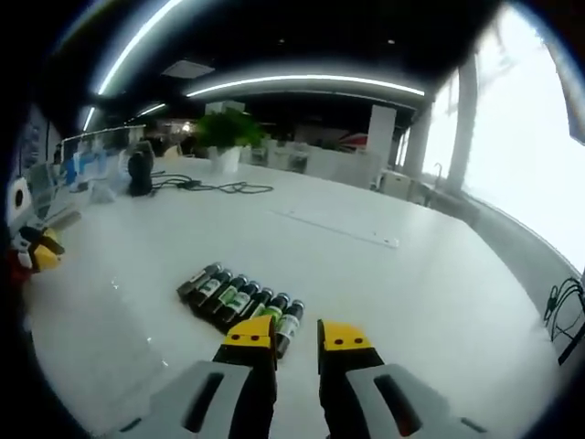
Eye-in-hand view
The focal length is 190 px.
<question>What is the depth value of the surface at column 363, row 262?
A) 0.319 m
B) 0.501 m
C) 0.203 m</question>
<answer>A</answer>
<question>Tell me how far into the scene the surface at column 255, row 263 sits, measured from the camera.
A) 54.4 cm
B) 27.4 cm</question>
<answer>B</answer>
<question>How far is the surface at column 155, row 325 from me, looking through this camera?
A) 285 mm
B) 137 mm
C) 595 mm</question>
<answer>B</answer>
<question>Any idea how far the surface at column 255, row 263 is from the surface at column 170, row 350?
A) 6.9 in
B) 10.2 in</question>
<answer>A</answer>
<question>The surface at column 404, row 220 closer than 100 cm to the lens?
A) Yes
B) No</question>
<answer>A</answer>
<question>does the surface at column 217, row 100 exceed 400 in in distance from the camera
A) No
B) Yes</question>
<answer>A</answer>
